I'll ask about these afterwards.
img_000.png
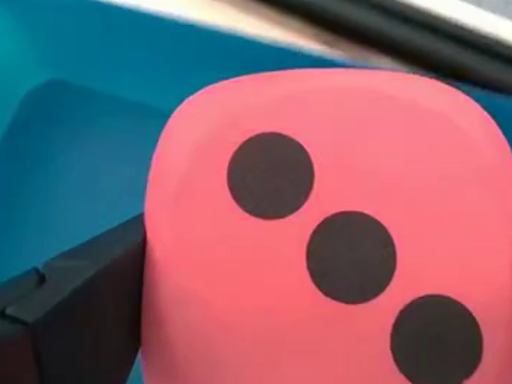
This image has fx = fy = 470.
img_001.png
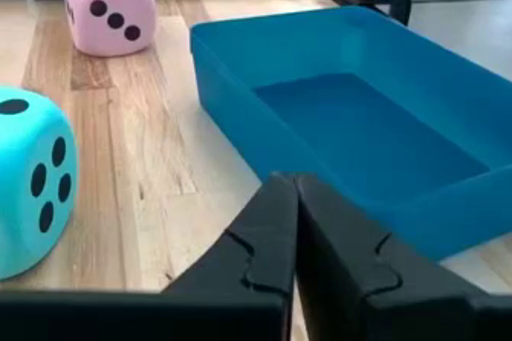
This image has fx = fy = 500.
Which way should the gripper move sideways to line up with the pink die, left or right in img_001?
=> left
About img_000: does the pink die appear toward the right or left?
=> right
